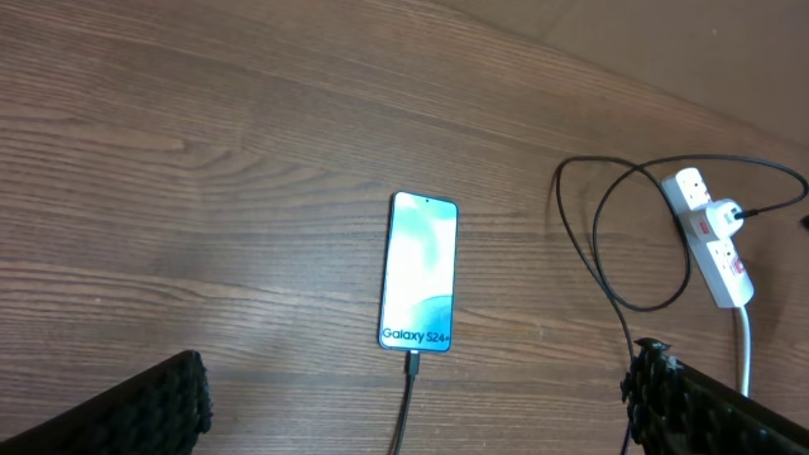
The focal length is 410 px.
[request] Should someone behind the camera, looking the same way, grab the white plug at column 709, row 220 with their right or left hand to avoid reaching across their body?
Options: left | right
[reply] right
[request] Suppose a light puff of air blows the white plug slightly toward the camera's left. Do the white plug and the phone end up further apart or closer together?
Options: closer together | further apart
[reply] closer together
